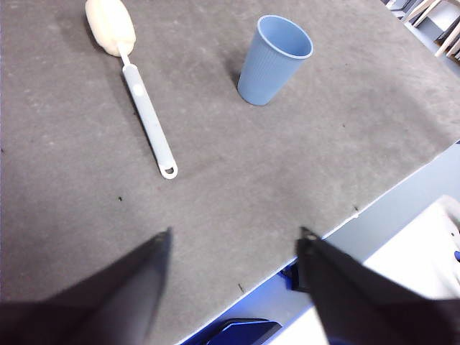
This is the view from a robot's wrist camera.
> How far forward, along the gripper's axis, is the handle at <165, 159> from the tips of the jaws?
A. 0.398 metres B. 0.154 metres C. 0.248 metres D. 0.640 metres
C
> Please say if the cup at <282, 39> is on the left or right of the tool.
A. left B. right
B
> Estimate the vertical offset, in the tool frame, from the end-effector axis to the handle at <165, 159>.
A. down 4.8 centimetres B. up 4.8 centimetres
A
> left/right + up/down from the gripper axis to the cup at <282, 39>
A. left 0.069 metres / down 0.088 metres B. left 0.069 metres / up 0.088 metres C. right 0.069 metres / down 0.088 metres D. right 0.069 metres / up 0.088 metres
D
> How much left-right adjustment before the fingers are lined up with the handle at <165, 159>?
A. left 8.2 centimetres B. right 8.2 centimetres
A
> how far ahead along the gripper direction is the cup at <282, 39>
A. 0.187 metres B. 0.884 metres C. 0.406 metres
C
